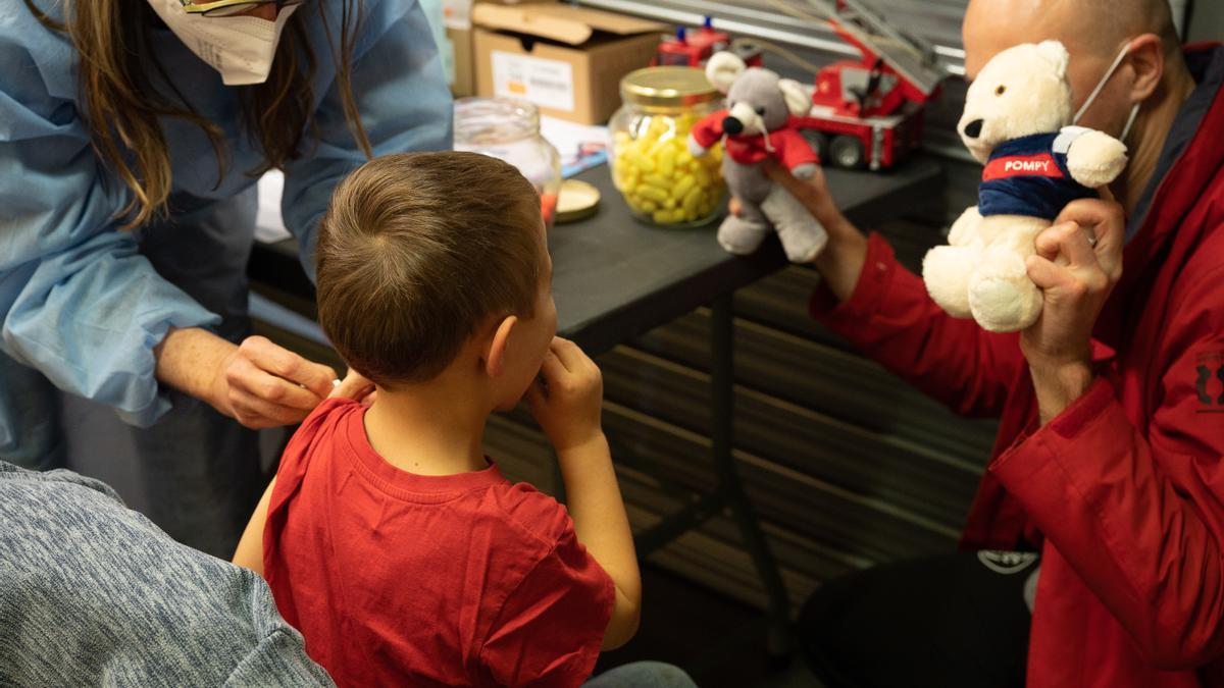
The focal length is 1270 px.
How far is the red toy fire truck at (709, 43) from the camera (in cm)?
184.4
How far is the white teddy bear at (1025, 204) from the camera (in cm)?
114.1
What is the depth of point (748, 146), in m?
1.454
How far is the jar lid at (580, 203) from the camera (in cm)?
164.7
